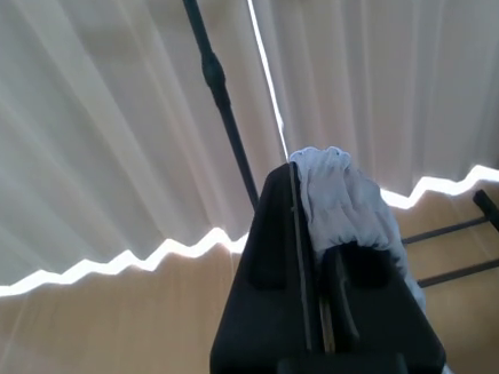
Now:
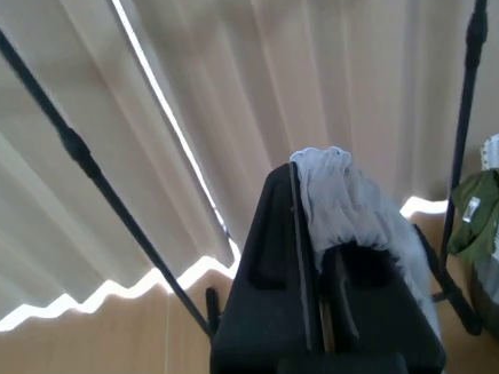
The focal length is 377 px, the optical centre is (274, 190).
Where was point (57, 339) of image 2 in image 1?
[121, 294]
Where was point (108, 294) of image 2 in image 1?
[169, 253]
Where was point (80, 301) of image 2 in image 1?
[143, 258]
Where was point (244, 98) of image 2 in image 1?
[341, 47]
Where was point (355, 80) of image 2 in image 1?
[449, 33]
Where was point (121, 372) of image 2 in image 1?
[191, 326]
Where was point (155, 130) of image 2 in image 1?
[248, 78]
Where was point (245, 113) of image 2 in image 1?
[339, 63]
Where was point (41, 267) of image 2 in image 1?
[111, 221]
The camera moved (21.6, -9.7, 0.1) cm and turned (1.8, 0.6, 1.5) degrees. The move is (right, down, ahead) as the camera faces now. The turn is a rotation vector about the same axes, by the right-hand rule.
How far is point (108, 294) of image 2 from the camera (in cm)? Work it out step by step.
Match in image 1: (169, 253)
Lens distortion: small
With the camera's turn undone = (169, 253) rotated by (-1.8, -0.6, -1.5) degrees = (166, 268)
Shift in x = 166 − 108 = 58 px
Pixels from centre = 166 − 274 = -108 px
Depth = (focal length × move right − pixels from centre × move ahead) / shift = (377 × 21.6 − (-108) × 0.1) / 58 = (8143.2 − (-10.8)) / 58 = 8154 / 58 = 140.6 cm
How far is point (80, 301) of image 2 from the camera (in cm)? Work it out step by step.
Match in image 1: (143, 258)
Lens distortion: small
With the camera's turn undone = (143, 258) rotated by (-1.8, -0.6, -1.5) degrees = (140, 274)
Shift in x = 140 − 80 = 60 px
Pixels from centre = 140 − 274 = -134 px
Depth = (focal length × move right − pixels from centre × move ahead) / shift = (377 × 21.6 − (-134) × 0.1) / 60 = (8143.2 − (-13.4)) / 60 = 8156.6 / 60 = 135.9 cm
